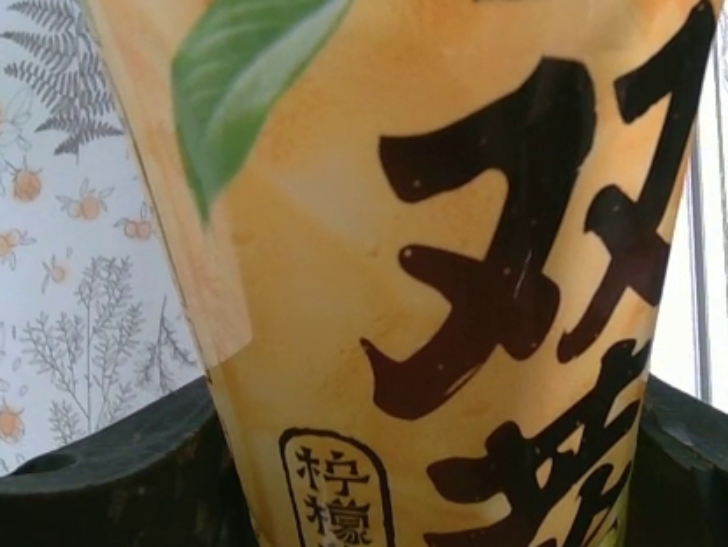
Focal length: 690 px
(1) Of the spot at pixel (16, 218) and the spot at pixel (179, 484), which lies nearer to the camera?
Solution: spot at pixel (179, 484)
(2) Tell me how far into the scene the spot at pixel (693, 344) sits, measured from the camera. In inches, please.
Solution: 13
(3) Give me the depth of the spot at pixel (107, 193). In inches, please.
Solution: 16
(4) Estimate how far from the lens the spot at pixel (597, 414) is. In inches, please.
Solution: 3
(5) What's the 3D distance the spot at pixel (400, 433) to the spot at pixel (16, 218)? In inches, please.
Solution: 17
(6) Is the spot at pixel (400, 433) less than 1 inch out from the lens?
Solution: Nope
